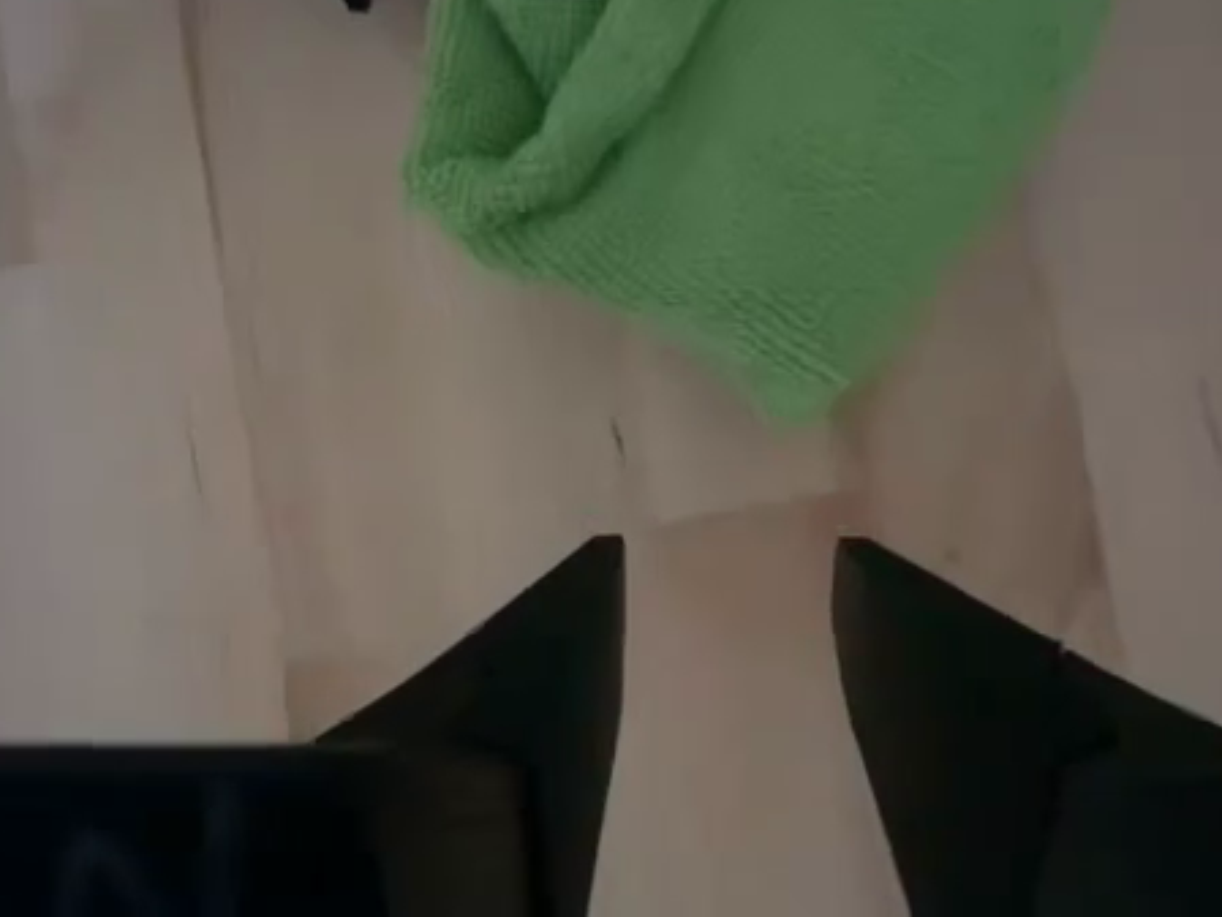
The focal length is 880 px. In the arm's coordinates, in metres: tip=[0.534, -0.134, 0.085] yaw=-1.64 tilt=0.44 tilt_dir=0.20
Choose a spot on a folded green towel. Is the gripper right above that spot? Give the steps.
Folded green towel: pixel (738, 140)
Going straight down, the gripper lands at: (763, 553)
Gap right in the image: about -0.004 m
Gap up in the image: about 0.082 m
Image right, in the arm's axes = (cos(yaw), sin(yaw)) = (cos(-1.64), sin(-1.64)) = (-0.069, -0.998)
Image up, in the arm's axes = (-sin(yaw), cos(yaw)) = (0.998, -0.069)
Move = gap right * image right + gap up * image up = -0.004 * (-0.069, -0.998) + 0.082 * (0.998, -0.069) = (0.082, -0.002) m
Target = tip + move = (0.534, -0.134) + (0.082, -0.002) = (0.616, -0.136) m
Distance to move = sqrt(0.082^2 + (-0.002)^2) = 0.082 m
Lined up (within 0.02 m)? 0.082 >= 0.02, so no
